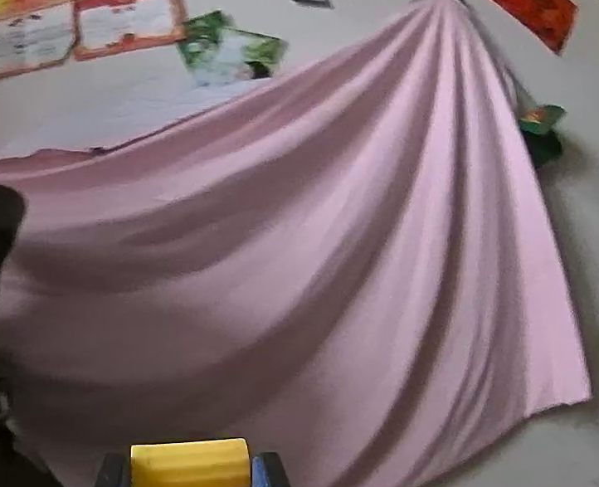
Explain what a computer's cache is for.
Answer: A cache keeps frequently used data close at hand so the computer can get to it faster.
From where the camera is, is the surface at [572, 231] the more distant one compared to the surface at [229, 182]?
Answer: yes
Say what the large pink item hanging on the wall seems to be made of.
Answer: Soft fabric
When you look at this picture and think about how far things are from the camera, which would you say is nearer, the surface at [62, 280] or the surface at [309, 195]? Answer in a sentence.
Answer: The surface at [62, 280] is in front.
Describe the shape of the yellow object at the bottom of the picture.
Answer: Short and roughly cylindrical
If you measured straight from the like yellow ribbed tube located at [189, 473] to the surface at [259, 290] with a ruler, what would you get? Tell me briefly.
Answer: About 0.96 m apart.
How far is the like yellow ribbed tube located at [189, 473] from where the picture was taken? Tell me briefly.
Answer: 0.11 m or so.
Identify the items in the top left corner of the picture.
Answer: They are sheets of paper with red and orange borders, stuck to the wall.
